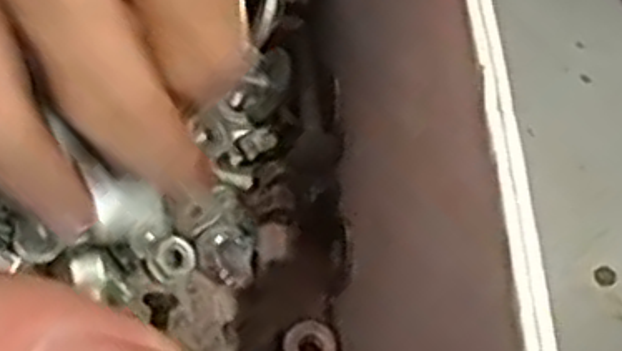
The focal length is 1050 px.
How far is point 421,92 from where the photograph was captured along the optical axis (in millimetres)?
252

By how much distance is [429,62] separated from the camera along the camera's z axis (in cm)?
25.3

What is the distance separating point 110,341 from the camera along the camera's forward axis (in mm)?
78

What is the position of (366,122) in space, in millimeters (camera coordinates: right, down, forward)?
(13, -13, 261)

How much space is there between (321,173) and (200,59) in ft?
0.232

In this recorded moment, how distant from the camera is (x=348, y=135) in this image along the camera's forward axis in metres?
0.264

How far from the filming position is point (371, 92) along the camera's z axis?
0.861ft

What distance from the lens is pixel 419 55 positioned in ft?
0.836

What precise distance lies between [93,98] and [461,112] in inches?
3.53

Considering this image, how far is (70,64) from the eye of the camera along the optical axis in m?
0.188

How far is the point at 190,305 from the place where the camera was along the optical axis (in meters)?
0.257

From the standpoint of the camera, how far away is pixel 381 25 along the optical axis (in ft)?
0.869

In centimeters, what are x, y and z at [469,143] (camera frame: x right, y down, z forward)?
(3.5, -0.7, 24.2)

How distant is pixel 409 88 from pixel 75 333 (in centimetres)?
18.4

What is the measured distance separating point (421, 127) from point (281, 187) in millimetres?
37

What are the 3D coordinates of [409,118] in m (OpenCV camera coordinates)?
(0.023, -0.013, 0.253)
